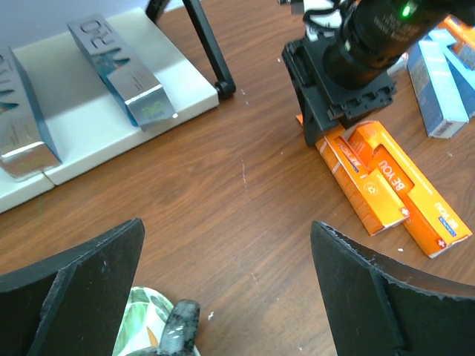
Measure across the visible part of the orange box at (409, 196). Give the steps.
Actual span ≈ 15.7 cm
Edge pixels: (354, 130), (450, 245)
Span in the image = √((450 - 354)² + (245 - 130)²) = 150 px
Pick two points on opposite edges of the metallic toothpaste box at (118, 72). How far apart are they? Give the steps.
Actual span ≈ 5.2 cm
Edge pixels: (104, 82), (139, 58)
Span in the image = √((139 - 104)² + (82 - 58)²) = 42 px
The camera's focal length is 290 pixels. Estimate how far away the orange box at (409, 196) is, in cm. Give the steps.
Depth = focal length · actual span / span in the image = 290 · 15.7 / 150 = 30.4 cm
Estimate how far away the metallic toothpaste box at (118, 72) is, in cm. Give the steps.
Depth = focal length · actual span / span in the image = 290 · 5.2 / 42 = 35.9 cm
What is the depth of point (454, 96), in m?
0.38
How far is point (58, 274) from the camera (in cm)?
8.1
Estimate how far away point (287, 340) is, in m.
0.27
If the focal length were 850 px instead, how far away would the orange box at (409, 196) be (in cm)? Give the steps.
Depth = focal length · actual span / span in the image = 850 · 15.7 / 150 = 89.0 cm
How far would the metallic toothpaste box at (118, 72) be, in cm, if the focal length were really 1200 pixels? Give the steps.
Depth = focal length · actual span / span in the image = 1200 · 5.2 / 42 = 148.6 cm
